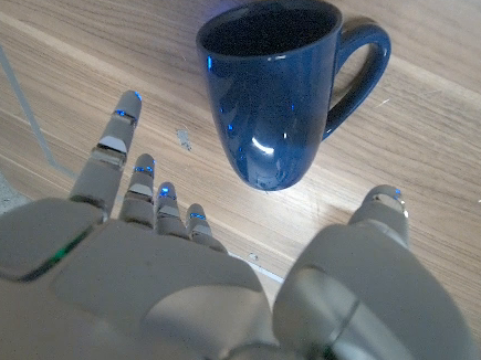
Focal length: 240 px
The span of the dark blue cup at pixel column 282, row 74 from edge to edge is 11.5cm.
